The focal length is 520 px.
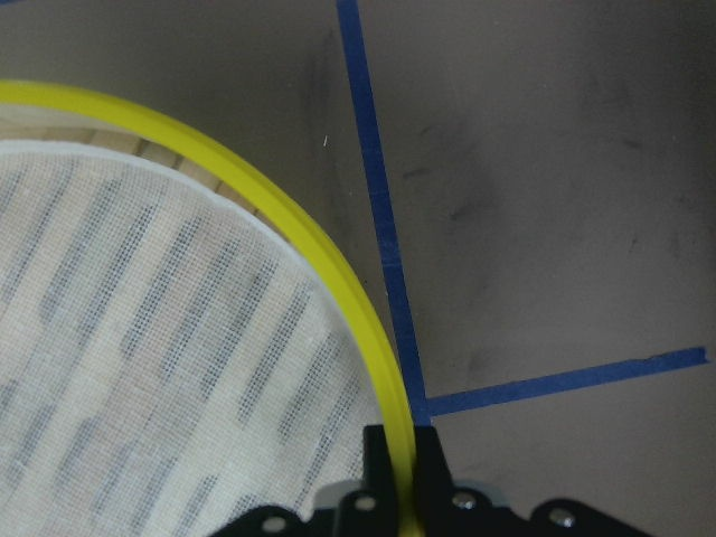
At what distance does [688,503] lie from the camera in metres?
0.28

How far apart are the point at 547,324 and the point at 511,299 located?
23 millimetres

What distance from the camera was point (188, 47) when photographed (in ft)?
0.81

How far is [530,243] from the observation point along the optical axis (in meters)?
0.26

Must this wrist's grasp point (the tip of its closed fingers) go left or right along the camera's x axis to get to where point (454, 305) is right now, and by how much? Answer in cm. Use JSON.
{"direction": "right", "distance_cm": 3.5}

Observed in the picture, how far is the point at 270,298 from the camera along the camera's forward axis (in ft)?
0.55

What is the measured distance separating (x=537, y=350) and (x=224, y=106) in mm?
199

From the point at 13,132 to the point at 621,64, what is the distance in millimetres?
260

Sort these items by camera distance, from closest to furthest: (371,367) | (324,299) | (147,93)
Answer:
1. (371,367)
2. (324,299)
3. (147,93)

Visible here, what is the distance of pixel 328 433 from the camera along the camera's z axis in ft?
0.55

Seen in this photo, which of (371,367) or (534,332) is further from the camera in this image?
(534,332)

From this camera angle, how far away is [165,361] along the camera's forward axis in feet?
0.57

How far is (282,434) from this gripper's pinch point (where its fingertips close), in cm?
4.1

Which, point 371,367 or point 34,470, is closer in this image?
point 371,367

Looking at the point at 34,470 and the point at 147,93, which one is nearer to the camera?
the point at 34,470

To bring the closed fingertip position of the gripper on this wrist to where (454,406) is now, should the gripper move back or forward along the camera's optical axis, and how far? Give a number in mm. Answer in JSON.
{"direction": "forward", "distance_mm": 108}

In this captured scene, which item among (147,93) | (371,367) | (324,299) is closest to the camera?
(371,367)

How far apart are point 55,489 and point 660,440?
0.922 ft

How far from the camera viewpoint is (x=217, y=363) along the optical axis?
17.3 centimetres

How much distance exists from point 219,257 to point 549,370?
183 millimetres

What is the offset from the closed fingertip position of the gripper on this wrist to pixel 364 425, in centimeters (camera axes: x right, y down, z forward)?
(-1.1, -0.9, 0.5)

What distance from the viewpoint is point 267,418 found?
6.83 inches

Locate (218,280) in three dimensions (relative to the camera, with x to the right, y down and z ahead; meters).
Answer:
(-0.048, 0.005, 0.169)

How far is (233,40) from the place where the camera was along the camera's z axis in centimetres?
24.7

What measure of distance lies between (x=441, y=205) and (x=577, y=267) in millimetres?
77

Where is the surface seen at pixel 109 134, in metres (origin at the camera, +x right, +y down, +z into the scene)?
(-0.076, -0.039, 0.154)

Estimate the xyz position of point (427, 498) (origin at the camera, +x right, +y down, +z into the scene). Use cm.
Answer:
(1.4, 5.3, 11.8)
